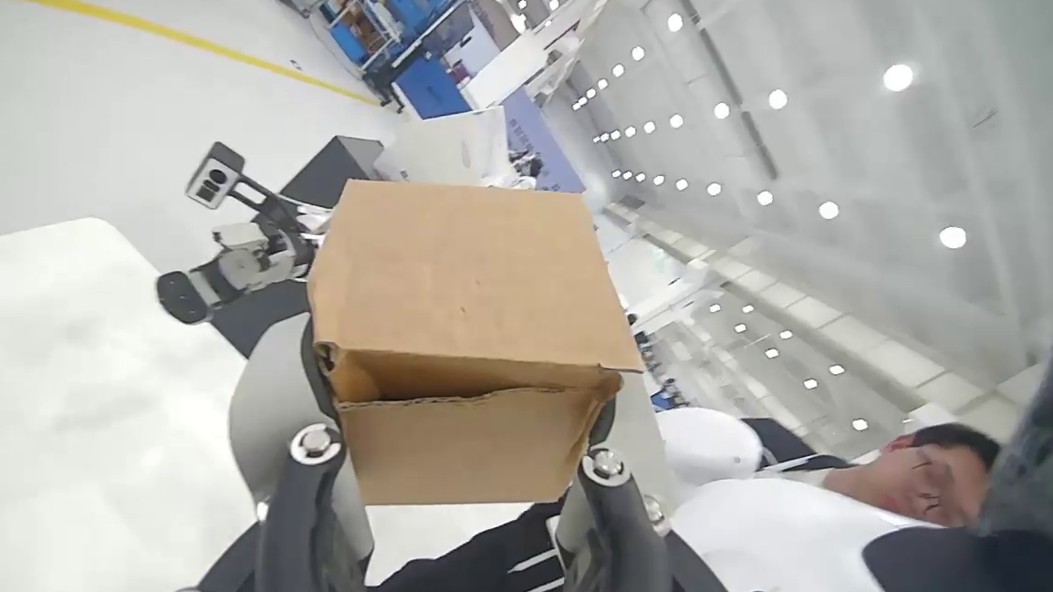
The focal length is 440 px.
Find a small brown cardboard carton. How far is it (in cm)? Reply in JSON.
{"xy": [474, 340], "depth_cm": 9.8}
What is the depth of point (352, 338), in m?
0.10
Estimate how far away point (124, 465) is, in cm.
51.5
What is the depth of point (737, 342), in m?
6.81
